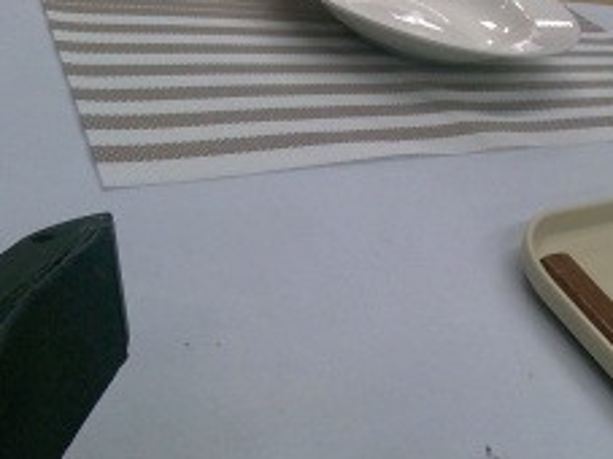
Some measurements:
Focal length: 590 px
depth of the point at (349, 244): 0.224 meters
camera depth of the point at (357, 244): 0.225 meters
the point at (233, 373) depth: 0.173 meters
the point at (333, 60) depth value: 0.342 meters
